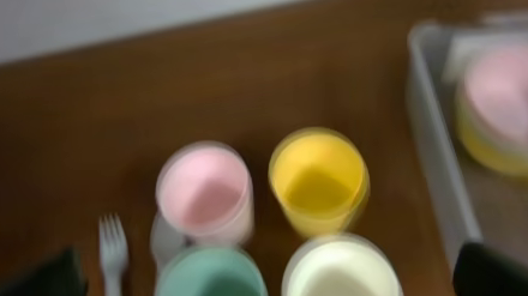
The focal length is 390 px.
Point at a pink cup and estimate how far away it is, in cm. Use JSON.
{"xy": [204, 194], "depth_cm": 36.5}
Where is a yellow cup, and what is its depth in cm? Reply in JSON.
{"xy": [318, 173], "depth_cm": 37.0}
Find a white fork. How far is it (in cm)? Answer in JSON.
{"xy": [113, 248], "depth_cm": 38.1}
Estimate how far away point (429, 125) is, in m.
0.36
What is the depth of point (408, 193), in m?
0.39
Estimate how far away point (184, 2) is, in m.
0.54
